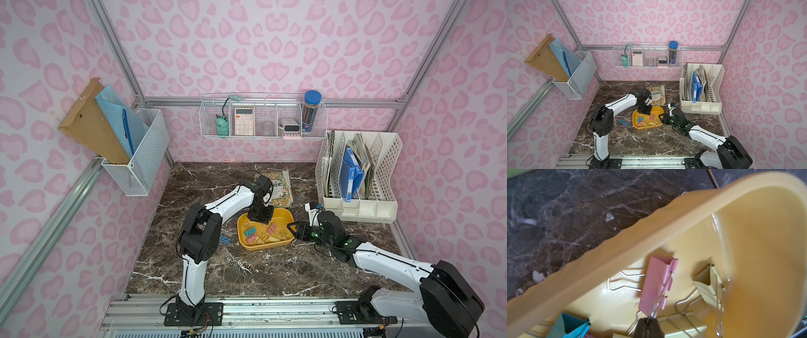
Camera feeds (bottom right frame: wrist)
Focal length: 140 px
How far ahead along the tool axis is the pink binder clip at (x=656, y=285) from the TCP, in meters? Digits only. 0.029
